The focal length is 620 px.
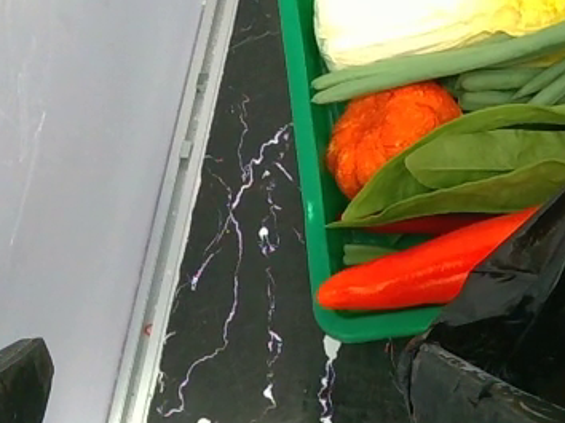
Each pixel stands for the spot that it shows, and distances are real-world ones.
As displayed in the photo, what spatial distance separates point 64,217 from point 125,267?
81 mm

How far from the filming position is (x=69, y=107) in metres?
0.361

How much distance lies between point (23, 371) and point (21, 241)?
0.221m

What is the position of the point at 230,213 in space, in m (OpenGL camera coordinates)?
(-0.036, -0.002, -0.424)

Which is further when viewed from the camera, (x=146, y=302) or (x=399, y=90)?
(x=146, y=302)

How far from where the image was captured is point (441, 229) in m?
0.350

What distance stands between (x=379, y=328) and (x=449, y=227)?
7.3cm

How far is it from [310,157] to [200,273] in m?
0.115

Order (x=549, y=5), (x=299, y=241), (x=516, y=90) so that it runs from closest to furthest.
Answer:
(x=549, y=5)
(x=516, y=90)
(x=299, y=241)

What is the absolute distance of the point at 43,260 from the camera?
34.8cm

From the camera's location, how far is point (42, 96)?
1.106 feet

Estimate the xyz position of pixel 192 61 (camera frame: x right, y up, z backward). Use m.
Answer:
(-0.072, 0.118, -0.503)

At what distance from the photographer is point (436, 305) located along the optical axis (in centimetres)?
31.4

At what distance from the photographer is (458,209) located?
33.2 cm

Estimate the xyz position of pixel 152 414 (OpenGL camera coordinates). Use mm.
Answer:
(-84, -131, -386)

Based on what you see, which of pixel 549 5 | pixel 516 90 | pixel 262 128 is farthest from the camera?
pixel 262 128

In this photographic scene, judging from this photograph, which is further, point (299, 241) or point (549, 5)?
point (299, 241)

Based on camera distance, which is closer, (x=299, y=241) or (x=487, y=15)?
(x=487, y=15)

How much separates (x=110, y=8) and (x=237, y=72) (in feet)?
0.336

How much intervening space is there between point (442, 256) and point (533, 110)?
0.273 feet

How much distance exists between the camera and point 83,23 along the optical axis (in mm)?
369

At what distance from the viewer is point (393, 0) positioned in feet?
1.222

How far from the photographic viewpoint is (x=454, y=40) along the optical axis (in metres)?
0.361
